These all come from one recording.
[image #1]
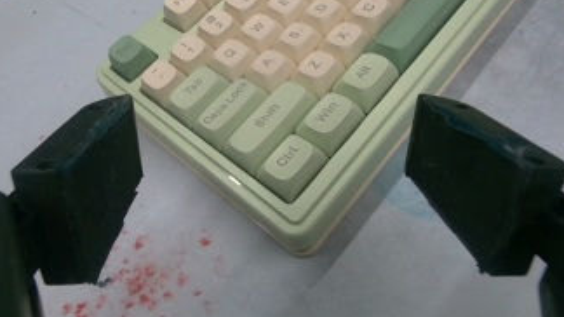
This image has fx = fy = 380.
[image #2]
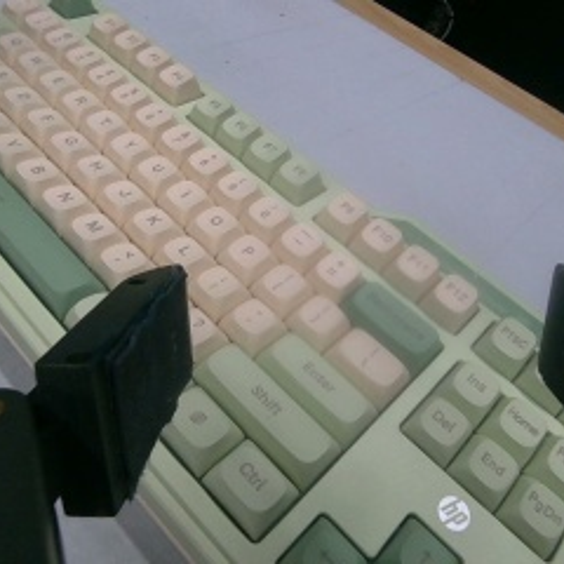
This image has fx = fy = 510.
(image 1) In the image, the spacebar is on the right.
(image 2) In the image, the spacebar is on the left.
